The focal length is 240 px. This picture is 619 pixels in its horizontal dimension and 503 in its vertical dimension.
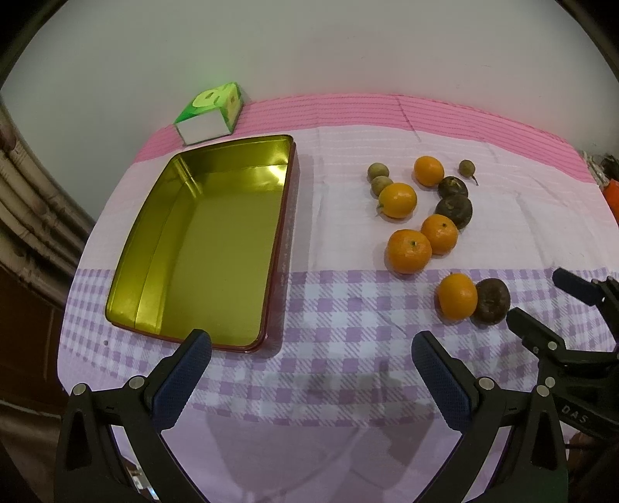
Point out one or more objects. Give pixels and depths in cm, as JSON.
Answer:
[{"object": "pink-and-purple tablecloth", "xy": [348, 341], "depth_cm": 18.6}, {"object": "toffee tin", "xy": [205, 240], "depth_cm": 24.9}, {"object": "green tissue box", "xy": [211, 112], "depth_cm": 31.0}]

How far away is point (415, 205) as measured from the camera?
219mm

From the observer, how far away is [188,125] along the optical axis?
32.2 cm

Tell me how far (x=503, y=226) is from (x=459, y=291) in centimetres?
14.5

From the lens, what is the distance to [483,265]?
201mm

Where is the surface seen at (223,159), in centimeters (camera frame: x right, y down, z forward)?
(-11.6, -13.5, 28.0)

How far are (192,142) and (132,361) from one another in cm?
36.5

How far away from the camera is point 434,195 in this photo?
247 millimetres

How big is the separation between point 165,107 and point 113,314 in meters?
0.487

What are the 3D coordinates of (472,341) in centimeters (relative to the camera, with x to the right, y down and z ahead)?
(14.5, 7.2, 16.9)

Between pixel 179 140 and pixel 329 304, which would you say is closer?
pixel 329 304

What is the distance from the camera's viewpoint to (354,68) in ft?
1.109

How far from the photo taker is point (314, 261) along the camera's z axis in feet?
0.730

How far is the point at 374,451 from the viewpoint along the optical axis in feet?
0.453

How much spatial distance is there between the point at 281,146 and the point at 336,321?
0.210m

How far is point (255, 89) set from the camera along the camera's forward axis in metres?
0.385

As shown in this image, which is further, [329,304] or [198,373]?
[329,304]
